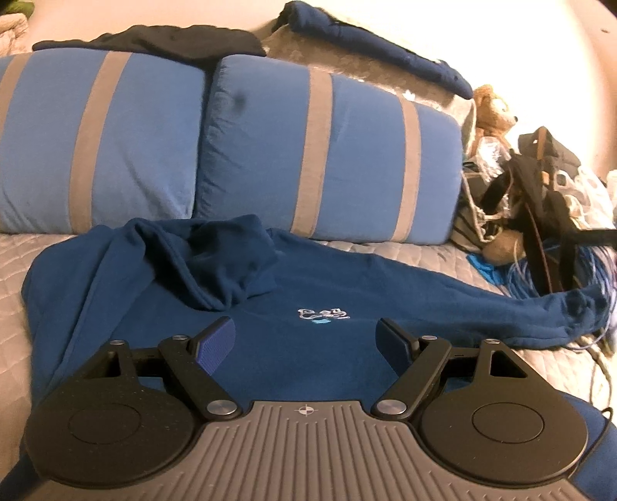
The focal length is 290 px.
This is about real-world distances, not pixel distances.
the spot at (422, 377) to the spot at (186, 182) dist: 44.0 cm
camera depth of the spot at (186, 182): 41.7 cm
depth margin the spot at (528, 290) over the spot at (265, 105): 8.1 cm
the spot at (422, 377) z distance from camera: 7.3 cm
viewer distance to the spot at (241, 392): 21.4 cm
